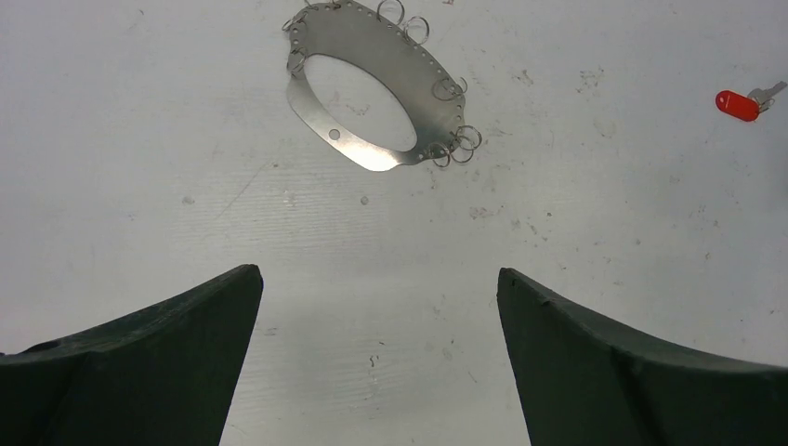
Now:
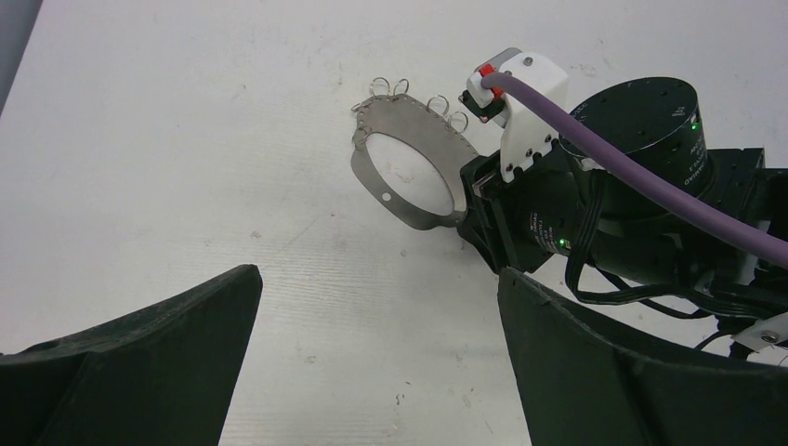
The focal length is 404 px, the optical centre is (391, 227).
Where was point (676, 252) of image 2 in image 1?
moved
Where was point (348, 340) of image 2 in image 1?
[310, 306]
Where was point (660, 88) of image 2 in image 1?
moved
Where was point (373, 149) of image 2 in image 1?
[314, 76]
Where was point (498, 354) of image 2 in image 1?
[479, 300]
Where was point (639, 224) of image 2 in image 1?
moved
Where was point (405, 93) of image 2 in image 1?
[348, 0]
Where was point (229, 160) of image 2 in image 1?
[140, 112]
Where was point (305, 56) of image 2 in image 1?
out of view
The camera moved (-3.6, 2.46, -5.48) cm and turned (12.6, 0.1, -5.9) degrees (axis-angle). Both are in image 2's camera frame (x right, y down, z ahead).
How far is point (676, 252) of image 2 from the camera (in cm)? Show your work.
Match in image 1: it moved, so can't triangulate
Depth by eye ≈ 19.8 cm
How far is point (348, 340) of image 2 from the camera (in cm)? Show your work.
Match in image 1: (310, 306)
Lens distortion: small
With the camera's turn undone = (310, 306) rotated by (-12.6, -0.1, 5.9) degrees = (291, 394)
Parallax in x = 291 − 348 = -57 px
Pixels from centre = 291 − 391 = -100 px
Depth = (focal length × move right − pixels from centre × move ahead) ÷ parallax = (404 × (-3.6) − (-100) × (-5.48)) ÷ (-57) = (-1454.4 − 548) ÷ (-57) = -2002.4 ÷ (-57) = 35.1 cm
